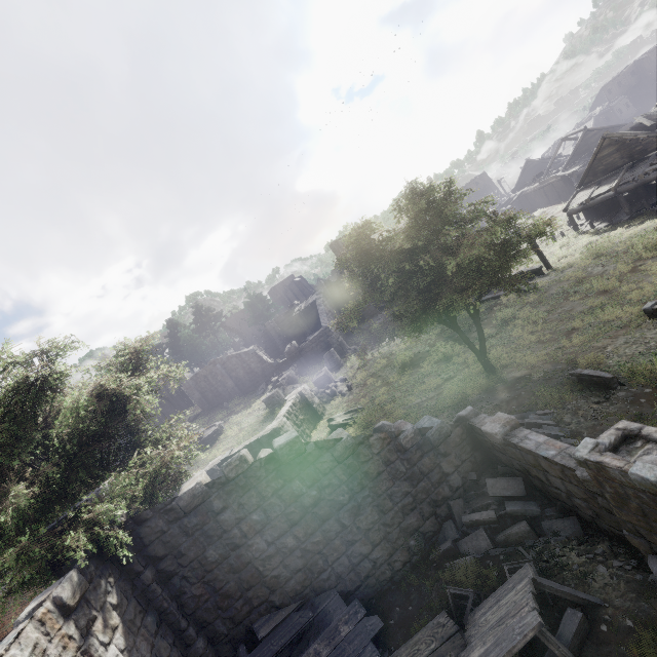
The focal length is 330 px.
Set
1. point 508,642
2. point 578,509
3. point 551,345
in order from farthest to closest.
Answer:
point 551,345
point 578,509
point 508,642

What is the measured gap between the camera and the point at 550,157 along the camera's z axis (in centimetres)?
4809

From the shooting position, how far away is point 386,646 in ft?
24.3

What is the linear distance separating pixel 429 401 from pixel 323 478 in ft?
32.3

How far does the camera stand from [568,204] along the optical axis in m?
30.5

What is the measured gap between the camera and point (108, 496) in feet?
25.6

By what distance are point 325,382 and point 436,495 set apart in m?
18.5

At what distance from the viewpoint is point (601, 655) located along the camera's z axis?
5.38 m

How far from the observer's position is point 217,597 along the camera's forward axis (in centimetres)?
778

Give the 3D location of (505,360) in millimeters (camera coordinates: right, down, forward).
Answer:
(8726, 1593, 16188)

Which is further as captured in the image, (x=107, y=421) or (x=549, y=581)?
(x=107, y=421)

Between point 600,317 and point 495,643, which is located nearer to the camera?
point 495,643

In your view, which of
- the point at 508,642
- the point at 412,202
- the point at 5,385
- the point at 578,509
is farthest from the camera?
the point at 412,202

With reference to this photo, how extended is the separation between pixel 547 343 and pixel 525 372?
2.71m

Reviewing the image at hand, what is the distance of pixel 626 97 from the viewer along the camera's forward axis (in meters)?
51.2

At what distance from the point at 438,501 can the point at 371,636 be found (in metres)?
3.52

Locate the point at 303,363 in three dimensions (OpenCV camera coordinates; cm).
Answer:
(-293, 413, 3828)

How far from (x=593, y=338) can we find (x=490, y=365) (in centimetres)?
427

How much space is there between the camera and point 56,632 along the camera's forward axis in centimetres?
518

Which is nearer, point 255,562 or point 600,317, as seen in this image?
point 255,562

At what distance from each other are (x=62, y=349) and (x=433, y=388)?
16.2 meters

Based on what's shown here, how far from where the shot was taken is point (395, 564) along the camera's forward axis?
8797mm

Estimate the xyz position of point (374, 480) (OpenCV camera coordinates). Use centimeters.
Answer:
(123, 412, 888)
